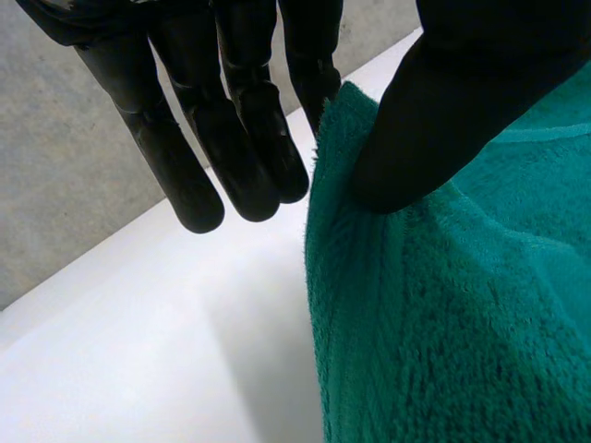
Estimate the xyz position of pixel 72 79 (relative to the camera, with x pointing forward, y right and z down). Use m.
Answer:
(0.514, -0.320, -0.207)

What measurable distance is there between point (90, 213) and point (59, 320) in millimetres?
211

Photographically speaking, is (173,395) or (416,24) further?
(416,24)

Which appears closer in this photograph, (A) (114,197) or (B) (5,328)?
(B) (5,328)

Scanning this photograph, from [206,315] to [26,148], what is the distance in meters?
0.427

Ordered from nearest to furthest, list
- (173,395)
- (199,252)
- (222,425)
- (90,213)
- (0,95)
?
(222,425)
(173,395)
(199,252)
(0,95)
(90,213)

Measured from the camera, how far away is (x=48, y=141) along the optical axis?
20.62 inches

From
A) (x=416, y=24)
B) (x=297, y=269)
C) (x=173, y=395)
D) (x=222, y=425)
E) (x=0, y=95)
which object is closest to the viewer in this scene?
(x=222, y=425)

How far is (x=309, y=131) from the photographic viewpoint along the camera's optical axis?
531mm

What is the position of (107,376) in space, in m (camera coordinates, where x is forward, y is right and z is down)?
(0.288, -0.151, 0.122)

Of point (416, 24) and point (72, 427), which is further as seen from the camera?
point (416, 24)

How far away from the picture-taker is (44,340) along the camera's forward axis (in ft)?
1.307

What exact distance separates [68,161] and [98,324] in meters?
0.299

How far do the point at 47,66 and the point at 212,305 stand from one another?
44.3cm

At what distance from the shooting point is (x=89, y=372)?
0.305 metres

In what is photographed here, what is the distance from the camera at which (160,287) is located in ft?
1.196

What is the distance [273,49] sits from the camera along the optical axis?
625 mm

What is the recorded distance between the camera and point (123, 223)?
0.604 m

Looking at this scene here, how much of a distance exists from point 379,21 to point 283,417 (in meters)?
0.729

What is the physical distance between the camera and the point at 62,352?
1.170 ft

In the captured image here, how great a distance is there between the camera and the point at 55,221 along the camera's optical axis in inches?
22.02

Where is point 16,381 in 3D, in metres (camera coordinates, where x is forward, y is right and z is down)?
(0.354, -0.275, 0.155)

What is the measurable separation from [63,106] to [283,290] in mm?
464
